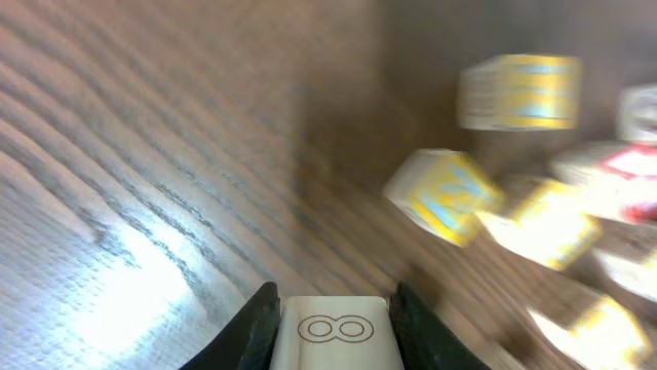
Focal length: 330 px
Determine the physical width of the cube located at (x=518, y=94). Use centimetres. About 3.2 centimeters.
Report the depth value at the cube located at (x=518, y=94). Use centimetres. About 14.2 centimeters.
